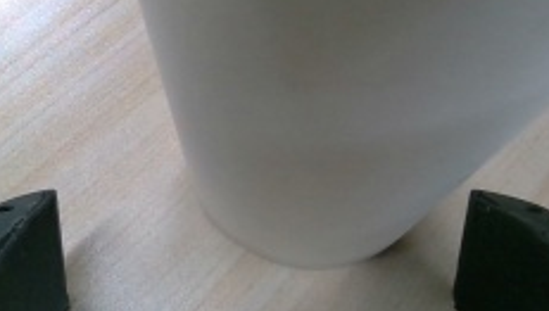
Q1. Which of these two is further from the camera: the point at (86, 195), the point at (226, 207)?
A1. the point at (86, 195)

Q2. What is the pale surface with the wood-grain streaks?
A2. A wooden-looking tabletop

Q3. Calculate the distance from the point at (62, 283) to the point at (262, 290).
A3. roughly 4.2 cm

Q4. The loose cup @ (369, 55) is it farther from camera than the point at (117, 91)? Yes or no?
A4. no

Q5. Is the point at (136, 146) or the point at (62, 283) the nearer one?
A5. the point at (62, 283)

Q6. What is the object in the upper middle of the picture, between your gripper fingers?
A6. It is a smooth, plain, rounded object that looks like a cup.

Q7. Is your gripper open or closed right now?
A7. It is open.

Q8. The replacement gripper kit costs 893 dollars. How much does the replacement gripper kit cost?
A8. The replacement gripper kit costs 893 dollars.

